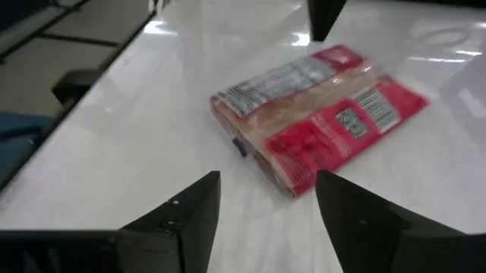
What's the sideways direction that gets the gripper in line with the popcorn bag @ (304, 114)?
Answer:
Right.
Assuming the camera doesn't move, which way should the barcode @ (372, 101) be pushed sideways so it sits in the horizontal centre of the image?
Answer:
Left.
